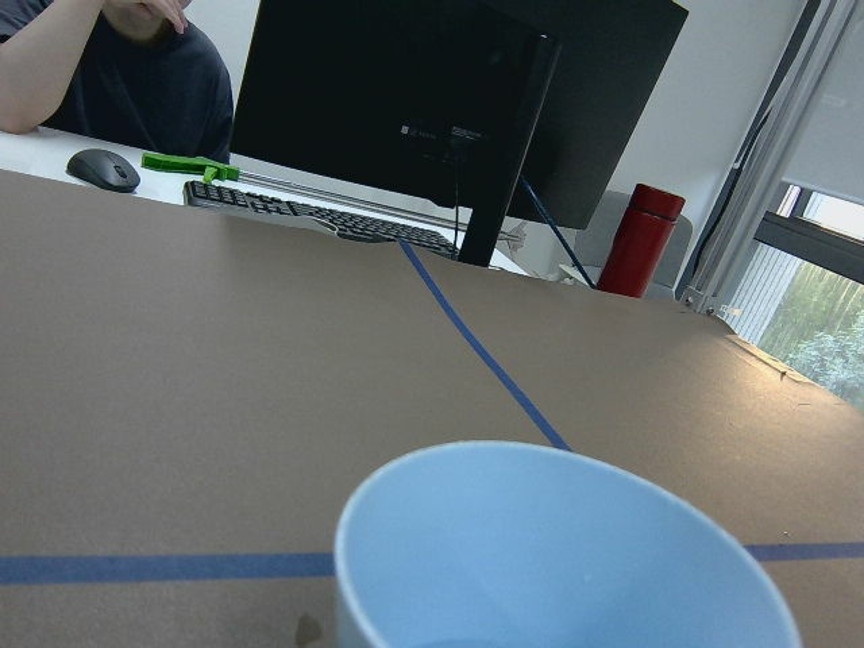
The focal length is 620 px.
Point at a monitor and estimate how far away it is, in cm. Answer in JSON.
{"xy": [412, 97], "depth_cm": 67.8}
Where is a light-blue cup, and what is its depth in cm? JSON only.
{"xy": [475, 543], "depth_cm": 19.5}
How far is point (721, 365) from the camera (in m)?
0.567
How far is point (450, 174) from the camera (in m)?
0.745
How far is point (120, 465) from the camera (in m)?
0.222
